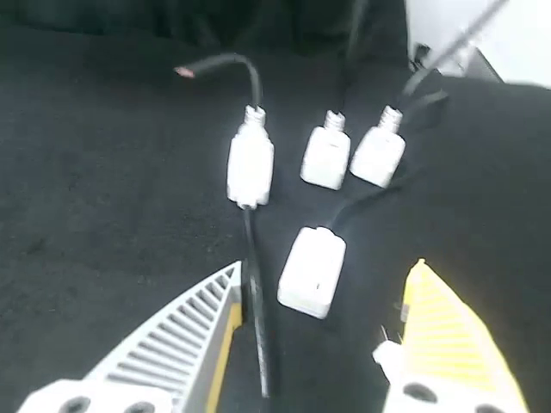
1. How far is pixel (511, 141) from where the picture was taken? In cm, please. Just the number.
35.8
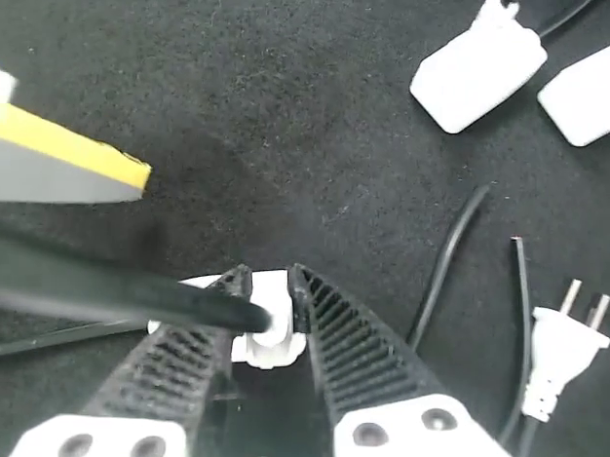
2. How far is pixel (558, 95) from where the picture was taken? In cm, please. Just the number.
18.3
